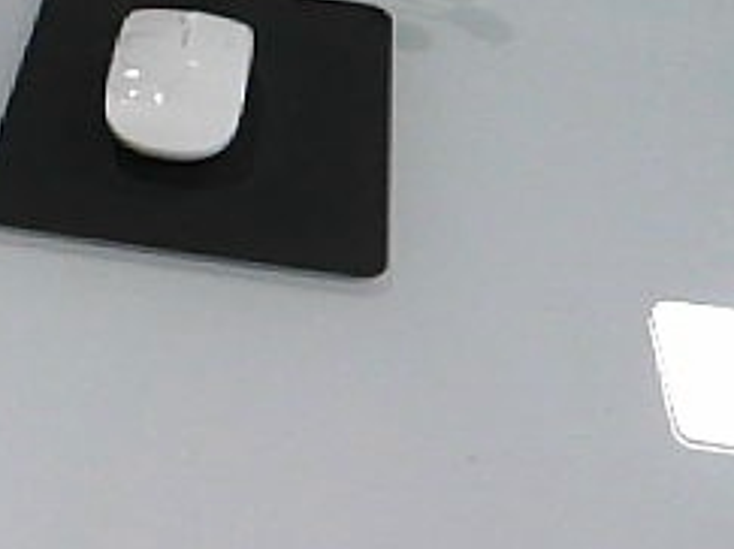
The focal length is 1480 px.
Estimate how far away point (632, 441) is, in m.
0.528
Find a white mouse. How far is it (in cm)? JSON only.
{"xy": [182, 61], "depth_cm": 62.8}
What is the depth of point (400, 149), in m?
0.641
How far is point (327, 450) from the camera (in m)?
0.510
